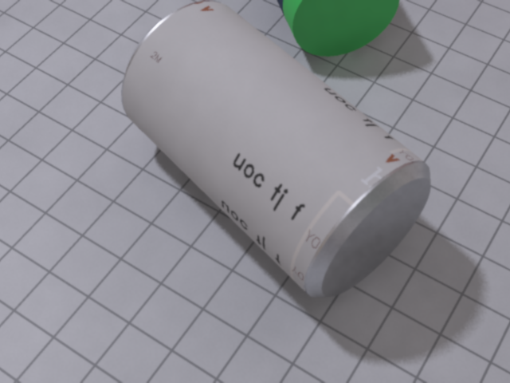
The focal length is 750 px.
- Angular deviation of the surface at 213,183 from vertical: 9°
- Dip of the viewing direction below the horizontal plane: 55°
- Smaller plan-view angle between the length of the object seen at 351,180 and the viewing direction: 42°
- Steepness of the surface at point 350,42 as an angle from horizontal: 90°
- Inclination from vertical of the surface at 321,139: 87°
